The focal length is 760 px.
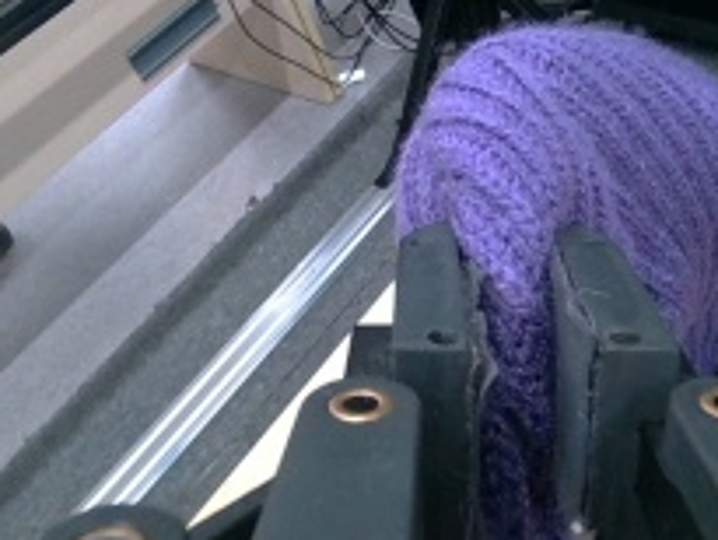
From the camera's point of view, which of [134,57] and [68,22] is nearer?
[68,22]

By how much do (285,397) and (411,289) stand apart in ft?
4.062

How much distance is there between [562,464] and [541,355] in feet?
0.043

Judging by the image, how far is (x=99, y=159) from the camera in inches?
75.04

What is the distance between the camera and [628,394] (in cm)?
7.6

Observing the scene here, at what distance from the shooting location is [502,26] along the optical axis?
1.544 m

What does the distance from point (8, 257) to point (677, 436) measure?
1.883 meters

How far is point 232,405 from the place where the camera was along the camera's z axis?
132.3 centimetres

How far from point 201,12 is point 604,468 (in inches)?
59.66

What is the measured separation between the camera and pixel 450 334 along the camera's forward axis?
79mm

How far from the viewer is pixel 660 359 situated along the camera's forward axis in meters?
0.074

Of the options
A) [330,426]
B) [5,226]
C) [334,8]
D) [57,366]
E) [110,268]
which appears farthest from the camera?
[334,8]

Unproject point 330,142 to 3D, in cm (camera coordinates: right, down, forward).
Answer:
(-5.8, -28.3, 167.8)

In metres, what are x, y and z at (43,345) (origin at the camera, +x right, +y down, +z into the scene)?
(-0.616, 0.147, 1.552)

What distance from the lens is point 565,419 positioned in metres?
0.087

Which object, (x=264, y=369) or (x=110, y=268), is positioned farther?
(x=110, y=268)

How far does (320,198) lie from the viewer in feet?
5.163

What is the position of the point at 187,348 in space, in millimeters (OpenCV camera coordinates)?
(-311, 143, 1429)

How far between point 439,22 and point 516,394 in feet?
4.790

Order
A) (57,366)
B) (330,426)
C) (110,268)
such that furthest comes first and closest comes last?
(110,268) → (57,366) → (330,426)

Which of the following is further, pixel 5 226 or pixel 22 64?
pixel 5 226

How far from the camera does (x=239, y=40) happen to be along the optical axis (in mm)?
1802

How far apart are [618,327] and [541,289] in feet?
0.057
